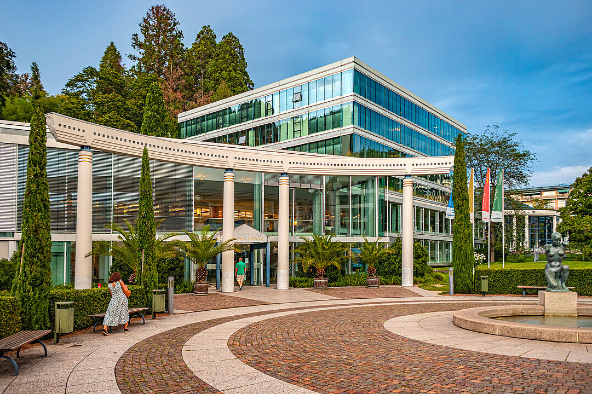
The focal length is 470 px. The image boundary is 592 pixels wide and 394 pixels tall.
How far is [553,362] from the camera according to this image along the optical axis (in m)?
8.84

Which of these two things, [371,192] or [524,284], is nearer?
[524,284]

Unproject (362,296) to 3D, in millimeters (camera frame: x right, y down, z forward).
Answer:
(3293, 4922, 22933)

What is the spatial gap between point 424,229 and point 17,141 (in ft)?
115

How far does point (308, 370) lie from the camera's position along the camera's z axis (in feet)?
28.5

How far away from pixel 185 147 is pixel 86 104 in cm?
3022

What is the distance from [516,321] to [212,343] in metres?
8.70

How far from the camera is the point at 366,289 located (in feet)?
85.7

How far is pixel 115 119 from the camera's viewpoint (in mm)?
46061

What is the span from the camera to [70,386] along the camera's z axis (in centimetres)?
765

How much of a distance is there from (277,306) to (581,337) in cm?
1130

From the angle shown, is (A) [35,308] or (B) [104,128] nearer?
(A) [35,308]

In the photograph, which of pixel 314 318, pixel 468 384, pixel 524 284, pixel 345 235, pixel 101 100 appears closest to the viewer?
pixel 468 384

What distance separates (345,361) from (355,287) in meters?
18.1

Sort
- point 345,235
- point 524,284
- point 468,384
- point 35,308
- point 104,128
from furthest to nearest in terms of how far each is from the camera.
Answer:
point 345,235, point 524,284, point 104,128, point 35,308, point 468,384

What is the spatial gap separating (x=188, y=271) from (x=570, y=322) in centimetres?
1925

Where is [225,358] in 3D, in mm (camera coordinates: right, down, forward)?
(-1452, 3328, 9590)

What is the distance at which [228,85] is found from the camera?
67.0 m

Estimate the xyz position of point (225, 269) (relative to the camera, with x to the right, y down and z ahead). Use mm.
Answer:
(-3696, 3826, 24585)

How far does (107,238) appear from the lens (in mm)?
23842

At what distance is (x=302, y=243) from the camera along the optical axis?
29785mm

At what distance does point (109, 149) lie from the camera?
20.1 meters

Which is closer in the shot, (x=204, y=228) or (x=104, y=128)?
(x=104, y=128)
